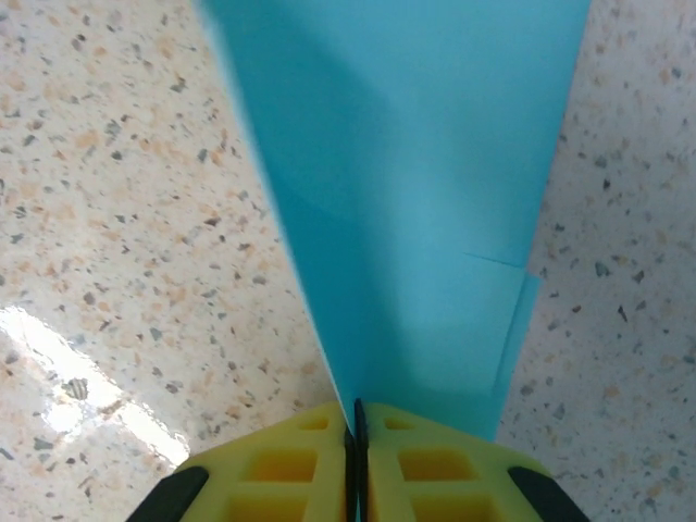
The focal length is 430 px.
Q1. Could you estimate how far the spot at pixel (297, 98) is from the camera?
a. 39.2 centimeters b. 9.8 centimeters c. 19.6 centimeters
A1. b.

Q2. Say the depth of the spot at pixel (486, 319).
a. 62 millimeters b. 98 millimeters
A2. b.

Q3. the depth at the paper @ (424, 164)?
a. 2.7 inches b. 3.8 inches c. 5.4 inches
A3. b.

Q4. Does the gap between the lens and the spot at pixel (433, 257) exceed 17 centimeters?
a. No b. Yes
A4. a.

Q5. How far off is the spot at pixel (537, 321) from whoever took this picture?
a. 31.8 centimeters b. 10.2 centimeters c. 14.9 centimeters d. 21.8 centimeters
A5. b.

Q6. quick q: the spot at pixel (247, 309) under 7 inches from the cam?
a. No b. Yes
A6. b.

